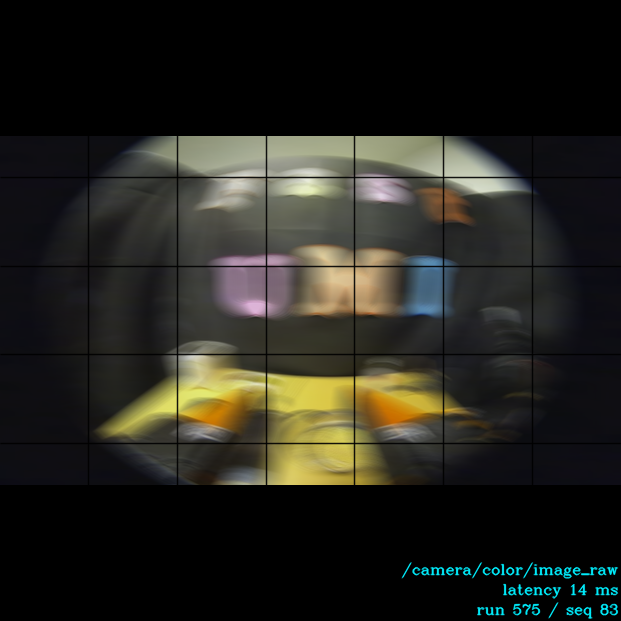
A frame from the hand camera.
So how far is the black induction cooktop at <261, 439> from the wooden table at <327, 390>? 38.2 cm.
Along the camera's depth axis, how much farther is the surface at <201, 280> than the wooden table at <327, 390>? 9.8 cm.
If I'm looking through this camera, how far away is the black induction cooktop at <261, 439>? 31.7 cm.
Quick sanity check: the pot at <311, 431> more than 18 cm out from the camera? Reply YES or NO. YES.
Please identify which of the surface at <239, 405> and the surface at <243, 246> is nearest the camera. The surface at <239, 405>.
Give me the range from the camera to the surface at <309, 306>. 70.7 cm.
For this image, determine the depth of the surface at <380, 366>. 57.7 cm.
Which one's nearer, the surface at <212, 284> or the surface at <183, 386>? The surface at <183, 386>.
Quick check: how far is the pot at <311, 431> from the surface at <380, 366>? 35.5 cm.
